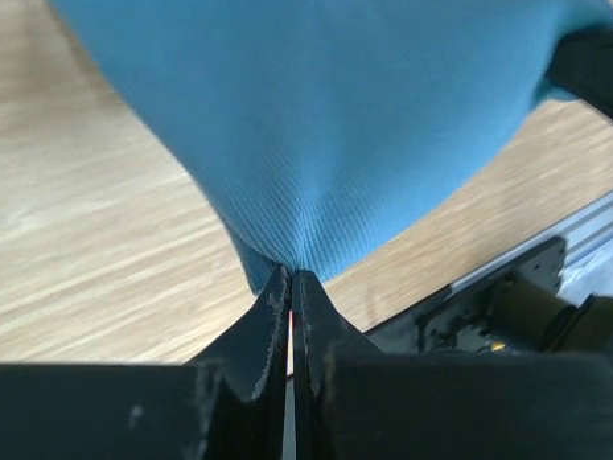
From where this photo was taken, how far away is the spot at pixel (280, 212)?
~5.8 inches
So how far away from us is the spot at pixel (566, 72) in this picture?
~7.1 inches
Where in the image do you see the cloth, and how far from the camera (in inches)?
(317, 77), 6.8 inches
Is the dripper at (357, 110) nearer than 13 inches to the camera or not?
I can't tell, because I don't see any dripper.
